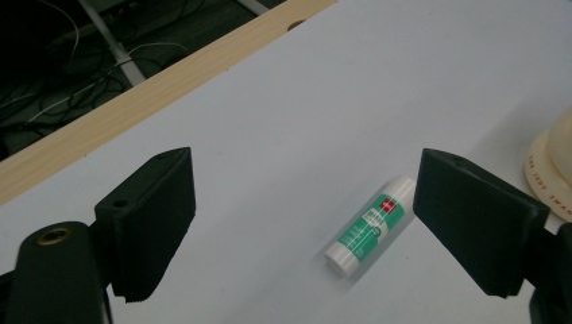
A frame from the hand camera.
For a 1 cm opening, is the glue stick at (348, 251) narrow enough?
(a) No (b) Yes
a
